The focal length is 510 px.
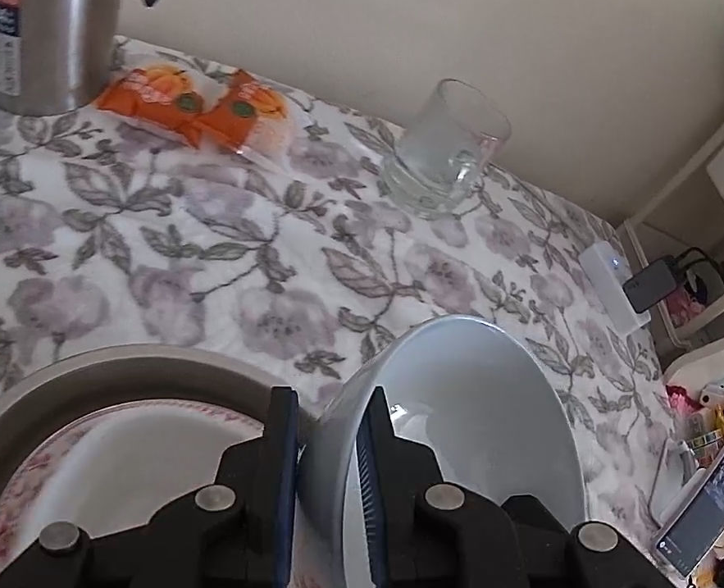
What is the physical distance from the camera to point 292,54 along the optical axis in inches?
20.05

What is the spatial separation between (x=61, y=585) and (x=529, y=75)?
0.62 m

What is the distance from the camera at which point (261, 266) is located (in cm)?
36.8

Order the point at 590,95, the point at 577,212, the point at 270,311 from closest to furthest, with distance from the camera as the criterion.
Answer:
the point at 270,311, the point at 590,95, the point at 577,212

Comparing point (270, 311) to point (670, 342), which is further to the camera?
point (670, 342)

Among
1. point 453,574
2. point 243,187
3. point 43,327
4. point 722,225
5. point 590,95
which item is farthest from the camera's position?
point 722,225

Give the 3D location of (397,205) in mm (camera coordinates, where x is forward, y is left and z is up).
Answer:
(476, -34, 84)

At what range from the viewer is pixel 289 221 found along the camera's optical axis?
0.39 metres

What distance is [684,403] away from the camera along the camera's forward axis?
1.773ft

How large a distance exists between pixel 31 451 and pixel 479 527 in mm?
208

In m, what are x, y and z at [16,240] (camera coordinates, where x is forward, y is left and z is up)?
(0.285, 0.235, 0.035)

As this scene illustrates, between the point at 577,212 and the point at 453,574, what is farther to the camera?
the point at 577,212

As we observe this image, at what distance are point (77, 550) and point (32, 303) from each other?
0.27 metres

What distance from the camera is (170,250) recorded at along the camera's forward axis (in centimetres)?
33.9

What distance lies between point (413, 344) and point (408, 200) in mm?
355

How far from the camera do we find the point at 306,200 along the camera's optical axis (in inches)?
16.39

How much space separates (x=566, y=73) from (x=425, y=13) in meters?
0.19

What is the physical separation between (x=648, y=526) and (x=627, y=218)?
0.51 meters

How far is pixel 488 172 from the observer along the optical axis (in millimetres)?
588

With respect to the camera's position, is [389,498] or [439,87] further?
[439,87]

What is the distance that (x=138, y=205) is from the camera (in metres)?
0.34

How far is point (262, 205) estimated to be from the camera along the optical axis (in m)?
0.38

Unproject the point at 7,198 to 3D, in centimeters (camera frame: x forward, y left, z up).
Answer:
(28.9, 25.1, 6.7)
